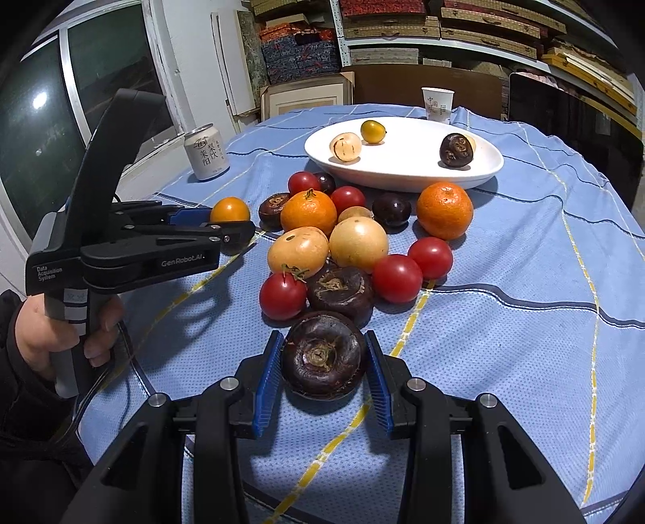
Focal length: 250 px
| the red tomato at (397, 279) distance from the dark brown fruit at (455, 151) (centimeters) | 21.3 |
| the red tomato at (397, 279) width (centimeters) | 3.1 |
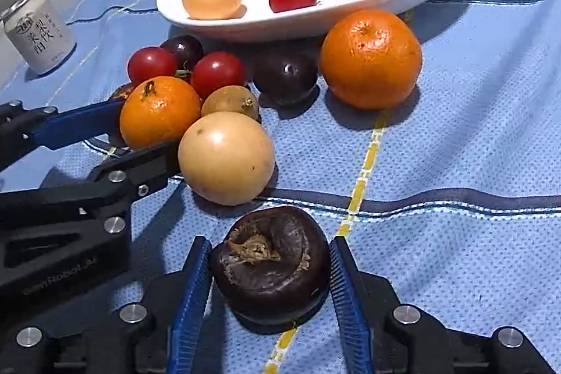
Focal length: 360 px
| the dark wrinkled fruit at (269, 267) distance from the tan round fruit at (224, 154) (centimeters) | 5.0 |
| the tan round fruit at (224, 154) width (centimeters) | 4.0 |
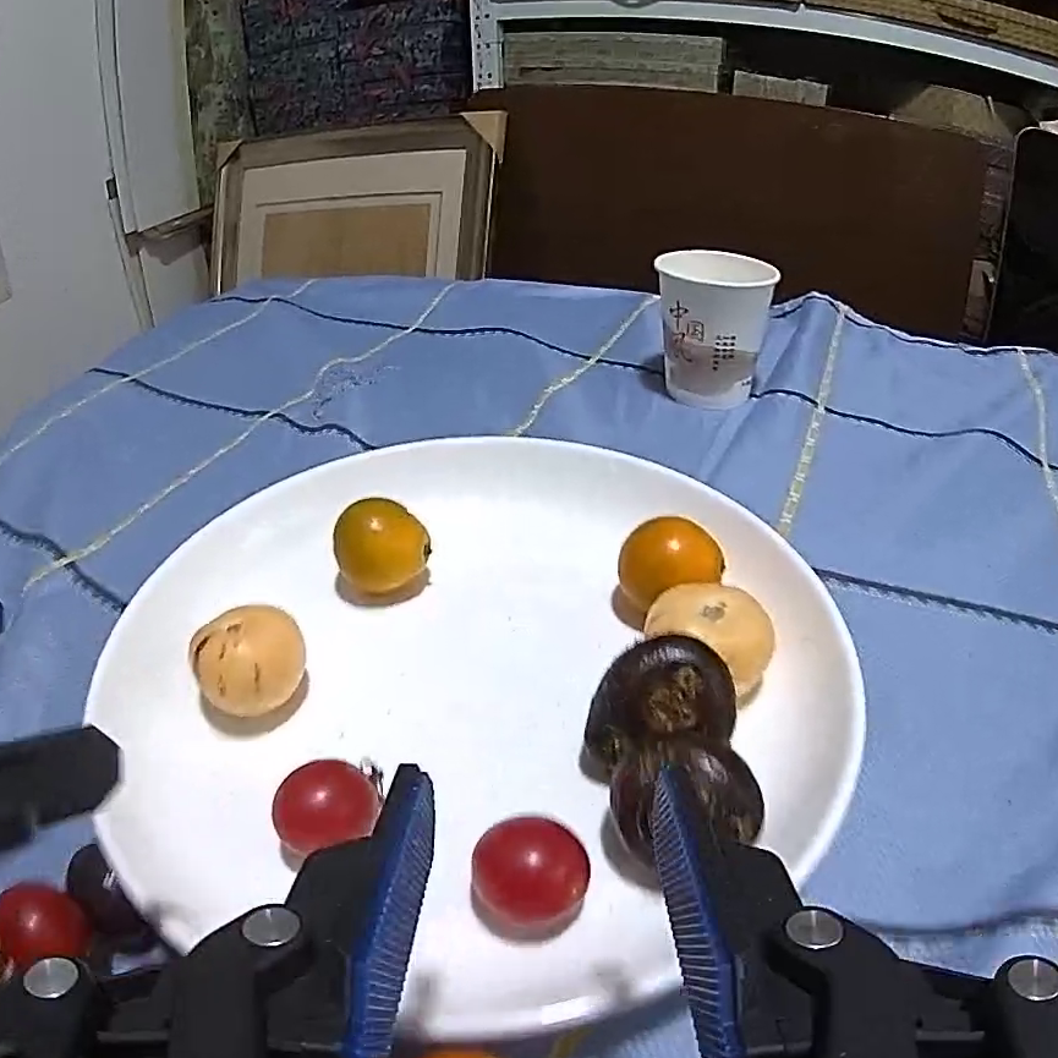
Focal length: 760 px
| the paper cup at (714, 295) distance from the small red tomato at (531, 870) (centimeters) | 32.6 |
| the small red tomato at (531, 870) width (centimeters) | 3.0 |
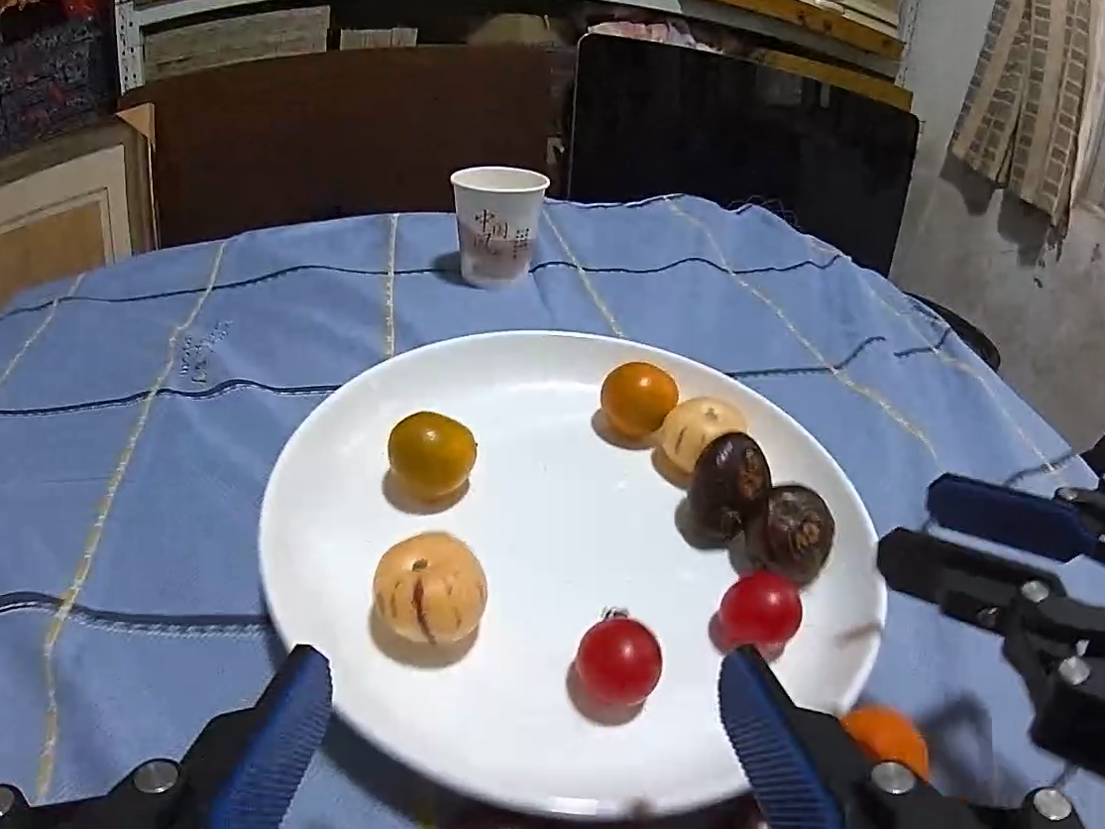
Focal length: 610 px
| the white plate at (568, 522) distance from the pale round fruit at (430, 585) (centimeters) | 9.2 |
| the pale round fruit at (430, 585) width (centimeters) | 3.8 |
